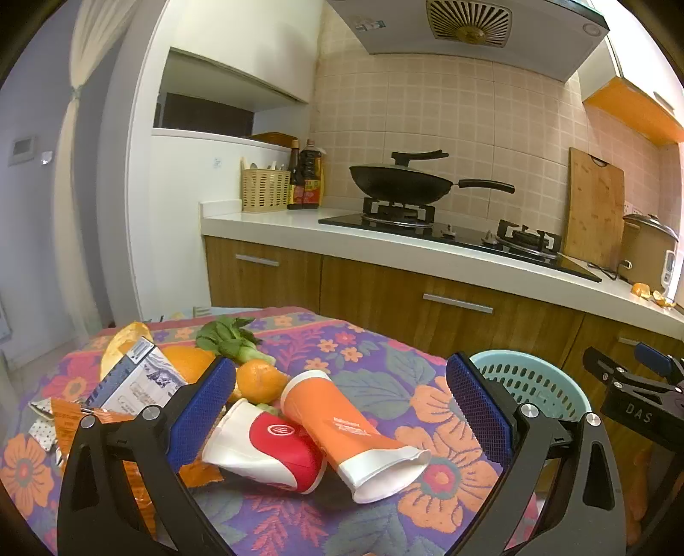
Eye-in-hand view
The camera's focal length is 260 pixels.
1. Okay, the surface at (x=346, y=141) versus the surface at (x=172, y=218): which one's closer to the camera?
Pretty sure it's the surface at (x=172, y=218).
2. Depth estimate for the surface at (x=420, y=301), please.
Estimated at 20.3 inches.
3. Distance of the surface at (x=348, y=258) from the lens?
Somewhere near 21.0 inches.
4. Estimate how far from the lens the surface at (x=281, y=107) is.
Around 41.8 inches.
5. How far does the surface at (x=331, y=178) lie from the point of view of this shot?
43.3 inches or so.
